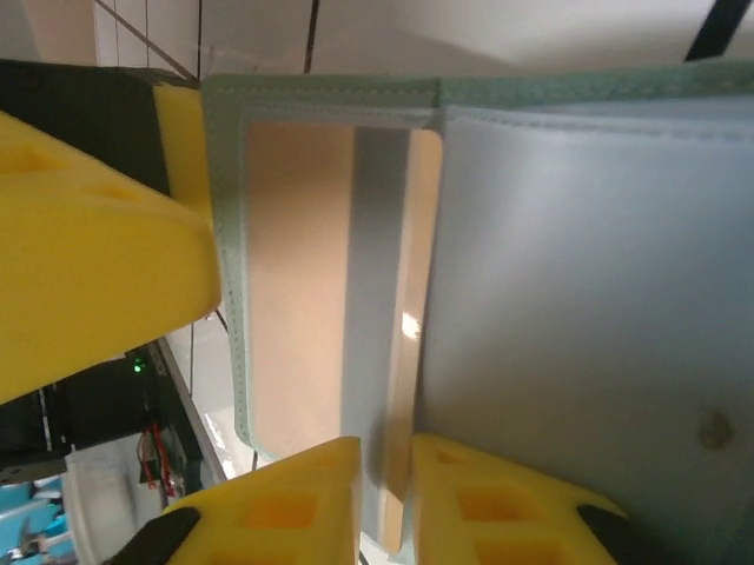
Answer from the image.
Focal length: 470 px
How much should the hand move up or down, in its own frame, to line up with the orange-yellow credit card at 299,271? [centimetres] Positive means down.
-3.1
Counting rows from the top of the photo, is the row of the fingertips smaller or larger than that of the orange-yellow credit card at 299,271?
larger
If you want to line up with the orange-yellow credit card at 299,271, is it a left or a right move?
left
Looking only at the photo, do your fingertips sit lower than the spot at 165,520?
no
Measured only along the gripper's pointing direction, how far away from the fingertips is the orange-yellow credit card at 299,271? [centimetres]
2.3
